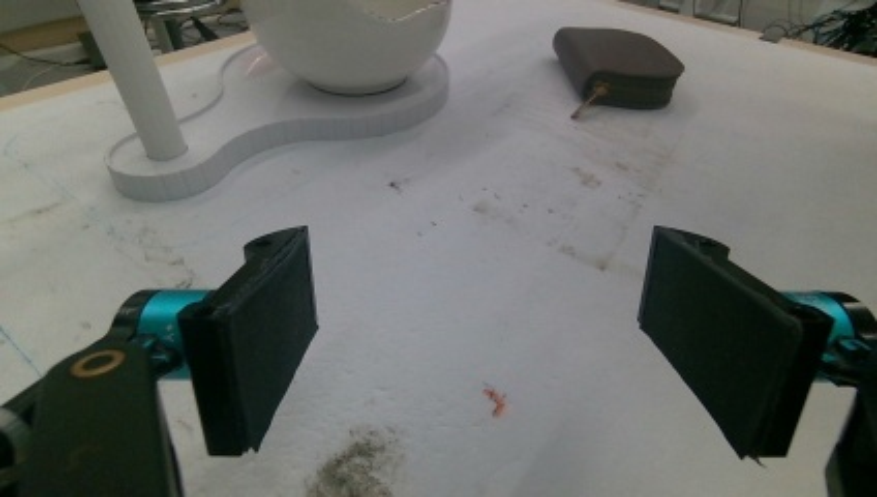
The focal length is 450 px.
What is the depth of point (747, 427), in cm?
6.9
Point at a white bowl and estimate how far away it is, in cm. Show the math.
Position in the image: (352, 44)
Edges: (263, 47), (437, 47)
Size in pixels = 437 - 263 = 174 px
Real size ≈ 11.0 cm
Distance from the camera = focal length * real size / size in pixels = 450 * 11.0 / 174 = 28.4 cm
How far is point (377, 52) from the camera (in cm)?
27.0
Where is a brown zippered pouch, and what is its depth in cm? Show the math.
Position in the image: (623, 69)
Edges: (561, 62), (678, 74)
Size in pixels = sqrt((678 - 561)^2 + (74 - 62)^2) = 118 px
Real size ≈ 9.2 cm
Distance from the camera = focal length * real size / size in pixels = 450 * 9.2 / 118 = 35.1 cm
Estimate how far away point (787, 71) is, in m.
0.446
